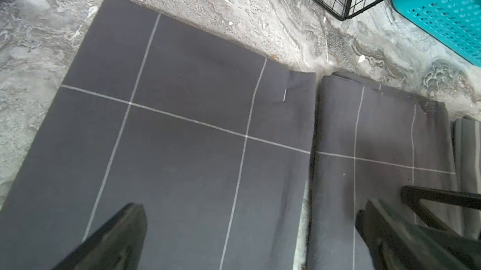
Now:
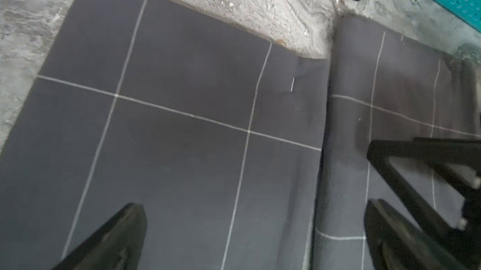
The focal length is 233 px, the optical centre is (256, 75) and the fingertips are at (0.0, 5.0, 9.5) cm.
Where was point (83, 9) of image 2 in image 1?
[103, 28]
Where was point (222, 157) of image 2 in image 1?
[222, 159]
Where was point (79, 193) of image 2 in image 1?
[96, 190]
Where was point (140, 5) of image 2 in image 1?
[153, 24]
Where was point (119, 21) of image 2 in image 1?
[134, 37]
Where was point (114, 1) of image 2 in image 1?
[130, 21]
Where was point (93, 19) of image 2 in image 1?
[111, 36]
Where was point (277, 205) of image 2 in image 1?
[271, 202]
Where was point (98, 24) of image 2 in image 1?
[115, 40]
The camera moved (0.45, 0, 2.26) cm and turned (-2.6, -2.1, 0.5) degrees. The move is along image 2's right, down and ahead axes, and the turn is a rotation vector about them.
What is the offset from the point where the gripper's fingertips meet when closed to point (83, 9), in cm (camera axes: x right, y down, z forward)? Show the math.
Same point in image 1: (103, 28)
Lens distortion: small
With the camera's turn undone = (103, 28) rotated by (2.6, 2.1, -0.5) degrees = (113, 19)
Parallax in x = 113 - 83 = 30 px
Pixels from centre = 113 - 256 = -143 px
Depth = (focal length * move right - pixels from centre * move ahead) / parallax = (233 * 0.45 - (-143) * 2.26) / 30 = (104.85 - (-323.18)) / 30 = 428.03 / 30 = 14.3 cm
Right of the camera: about -10.7 cm
Down from the camera: about -3.8 cm
Offset = (right, down, depth) - fingertips = (-10.7, -3.8, 14.3) - (0.0, 5.0, 9.5) = (-10.7, -8.8, 4.8) cm
If I closed now, would that point be between the fingertips? no
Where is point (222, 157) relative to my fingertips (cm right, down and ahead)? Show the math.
Same point in image 1: (222, 159)
Lens distortion: small
With the camera's turn undone = (222, 159) rotated by (2.6, 2.1, -0.5) degrees = (232, 147)
Parallax in x = 232 - 222 = 10 px
Pixels from centre = 232 - 256 = -24 px
Depth = (focal length * move right - pixels from centre * move ahead) / parallax = (233 * 0.45 - (-24) * 2.26) / 10 = (104.85 - (-54.24)) / 10 = 159.09 / 10 = 15.9 cm
Right of the camera: about -2.3 cm
Down from the camera: about 5.2 cm
Offset = (right, down, depth) - fingertips = (-2.3, 5.2, 15.9) - (0.0, 5.0, 9.5) = (-2.3, 0.2, 6.4) cm
If I closed now, would that point be between the fingertips? no
